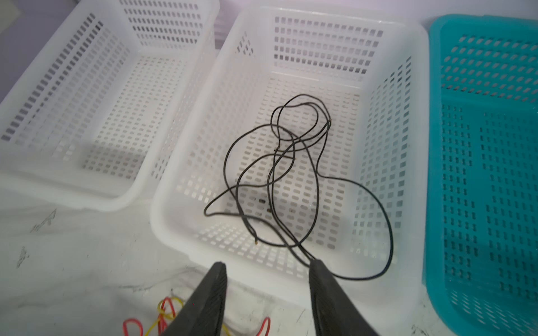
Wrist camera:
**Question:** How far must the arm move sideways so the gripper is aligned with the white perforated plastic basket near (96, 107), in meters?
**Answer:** left: 0.323

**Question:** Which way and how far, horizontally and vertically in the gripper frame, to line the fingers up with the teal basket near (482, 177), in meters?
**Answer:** right: 0.327 and down: 0.058

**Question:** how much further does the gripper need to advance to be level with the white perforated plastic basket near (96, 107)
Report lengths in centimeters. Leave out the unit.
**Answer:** 31.2

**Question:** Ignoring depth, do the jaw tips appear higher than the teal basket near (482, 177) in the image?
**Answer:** no

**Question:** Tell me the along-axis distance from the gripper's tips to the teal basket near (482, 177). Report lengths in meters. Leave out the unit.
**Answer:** 0.176

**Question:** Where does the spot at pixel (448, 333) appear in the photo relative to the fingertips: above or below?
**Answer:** below

